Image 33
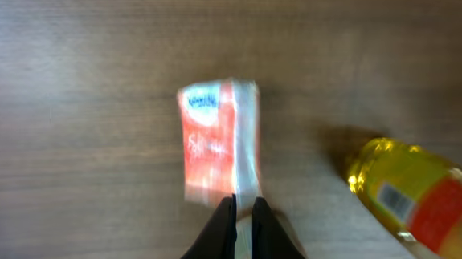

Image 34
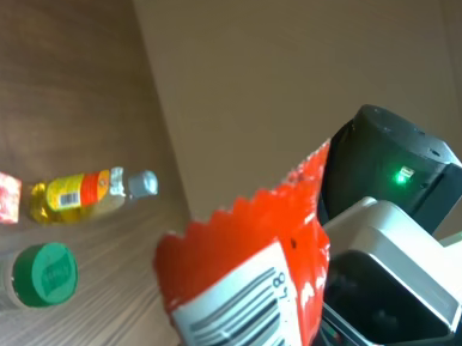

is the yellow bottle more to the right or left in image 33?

right

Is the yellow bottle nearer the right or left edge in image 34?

left

